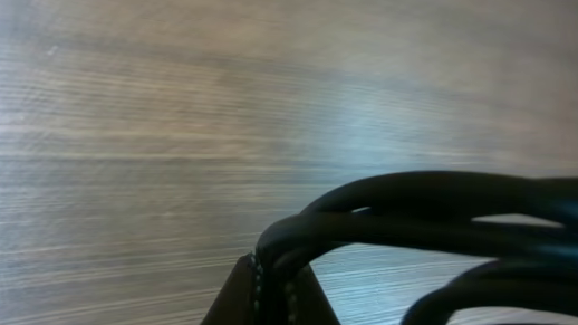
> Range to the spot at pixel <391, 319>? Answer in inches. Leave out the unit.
11.7
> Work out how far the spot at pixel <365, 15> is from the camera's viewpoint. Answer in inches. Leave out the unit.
9.3
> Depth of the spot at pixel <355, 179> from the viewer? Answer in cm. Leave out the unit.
25.6
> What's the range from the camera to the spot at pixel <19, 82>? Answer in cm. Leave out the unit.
15.8
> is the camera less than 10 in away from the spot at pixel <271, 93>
yep
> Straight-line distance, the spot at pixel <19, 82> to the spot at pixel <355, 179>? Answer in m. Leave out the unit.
0.202
